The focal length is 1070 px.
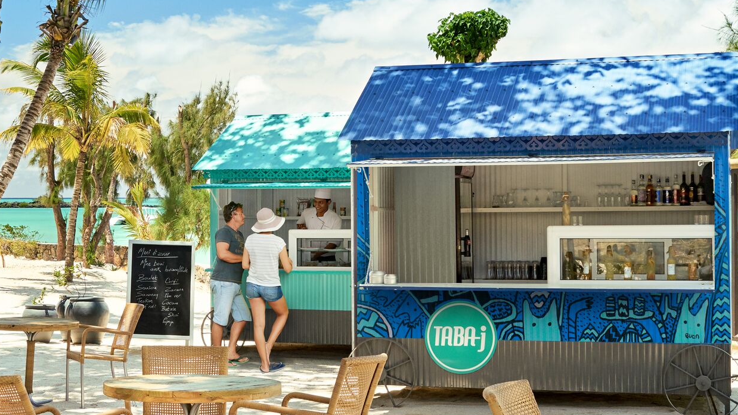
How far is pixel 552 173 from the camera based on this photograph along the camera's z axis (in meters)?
9.77

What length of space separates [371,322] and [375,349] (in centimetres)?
22

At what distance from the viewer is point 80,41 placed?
19.6 meters

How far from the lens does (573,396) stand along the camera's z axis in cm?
901

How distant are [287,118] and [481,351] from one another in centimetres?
434

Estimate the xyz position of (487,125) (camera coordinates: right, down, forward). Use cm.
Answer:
(89, -62, 814)

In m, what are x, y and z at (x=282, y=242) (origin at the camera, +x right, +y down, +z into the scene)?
(-0.80, 0.32, 9.85)

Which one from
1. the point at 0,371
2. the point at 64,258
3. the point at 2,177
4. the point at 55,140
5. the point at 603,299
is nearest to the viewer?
the point at 603,299

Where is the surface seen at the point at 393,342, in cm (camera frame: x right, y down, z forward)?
(18, 103, 826)

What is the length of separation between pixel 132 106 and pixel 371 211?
460 inches

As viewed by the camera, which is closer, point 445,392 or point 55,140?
point 445,392

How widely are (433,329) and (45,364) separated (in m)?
4.20

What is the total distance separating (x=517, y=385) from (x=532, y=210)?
585 centimetres

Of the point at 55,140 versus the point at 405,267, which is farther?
the point at 55,140

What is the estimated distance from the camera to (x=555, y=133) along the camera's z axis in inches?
310

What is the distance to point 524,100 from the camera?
8406 millimetres

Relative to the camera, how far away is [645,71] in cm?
855

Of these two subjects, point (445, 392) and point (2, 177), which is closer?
point (445, 392)

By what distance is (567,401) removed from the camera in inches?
342

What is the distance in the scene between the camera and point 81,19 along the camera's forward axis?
1297 centimetres

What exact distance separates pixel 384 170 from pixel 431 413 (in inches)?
88.0

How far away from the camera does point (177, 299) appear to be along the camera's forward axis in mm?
10042

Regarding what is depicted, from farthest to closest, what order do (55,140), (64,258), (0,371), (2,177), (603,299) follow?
(64,258) > (55,140) > (2,177) > (0,371) > (603,299)
